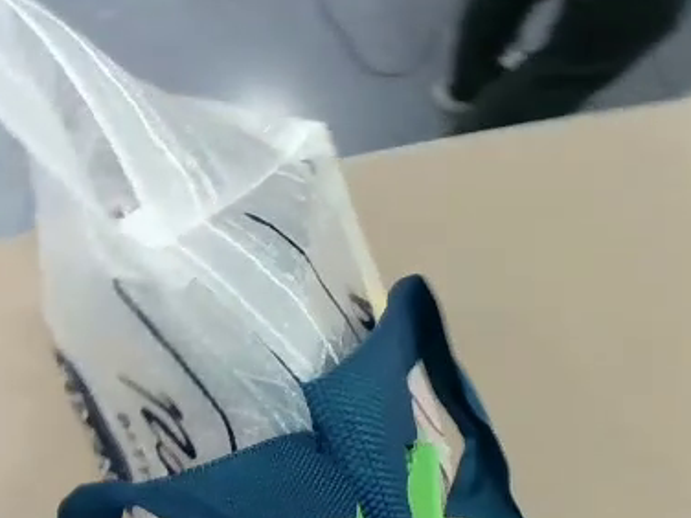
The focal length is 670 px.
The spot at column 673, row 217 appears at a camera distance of 54 centimetres.
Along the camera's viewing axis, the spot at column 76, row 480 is 45 centimetres out.
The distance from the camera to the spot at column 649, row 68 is 161 centimetres.
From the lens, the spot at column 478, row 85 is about 137 centimetres away.
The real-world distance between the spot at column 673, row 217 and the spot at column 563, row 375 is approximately 18 centimetres.
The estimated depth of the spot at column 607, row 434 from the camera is 50 centimetres.
